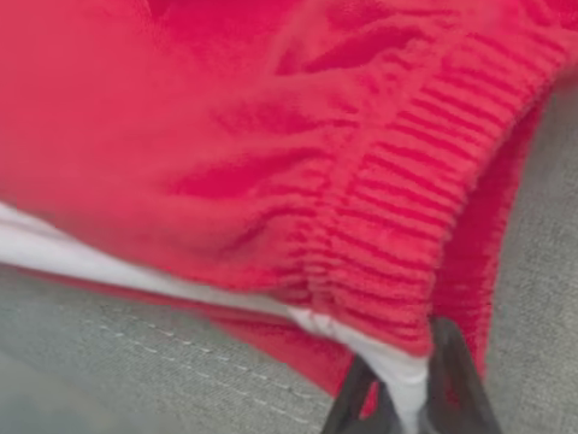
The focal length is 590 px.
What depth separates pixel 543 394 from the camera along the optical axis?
11.4 centimetres

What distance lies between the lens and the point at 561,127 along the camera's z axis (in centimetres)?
12.6

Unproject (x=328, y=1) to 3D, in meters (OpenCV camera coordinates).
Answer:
(0.008, -0.044, 0.123)

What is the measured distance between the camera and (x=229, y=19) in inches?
6.21

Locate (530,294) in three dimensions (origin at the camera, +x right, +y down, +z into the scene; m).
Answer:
(0.051, 0.016, 0.119)

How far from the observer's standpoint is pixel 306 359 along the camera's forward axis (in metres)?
0.127

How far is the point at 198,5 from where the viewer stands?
0.526ft

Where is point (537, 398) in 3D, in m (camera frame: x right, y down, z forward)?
(0.050, 0.037, 0.114)

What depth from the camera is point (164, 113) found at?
0.481ft

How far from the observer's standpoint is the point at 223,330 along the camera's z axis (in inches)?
5.77

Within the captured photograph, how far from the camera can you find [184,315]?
15.4 centimetres

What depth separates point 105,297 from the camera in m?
0.163
